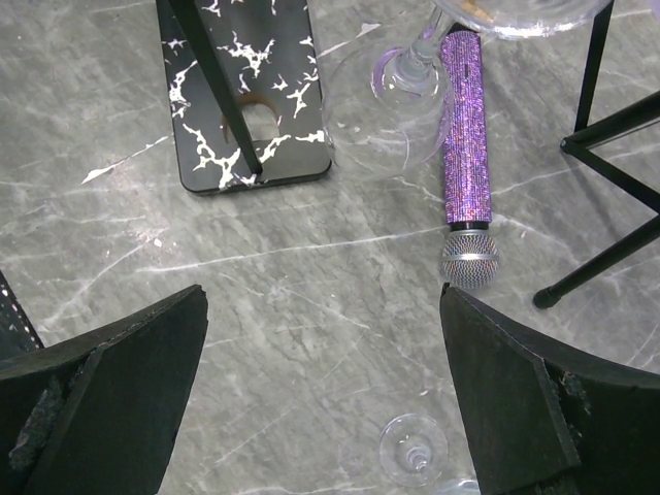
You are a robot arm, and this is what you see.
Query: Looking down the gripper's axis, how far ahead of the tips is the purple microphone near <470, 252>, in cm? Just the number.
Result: 14.3
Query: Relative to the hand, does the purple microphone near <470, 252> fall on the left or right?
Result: right
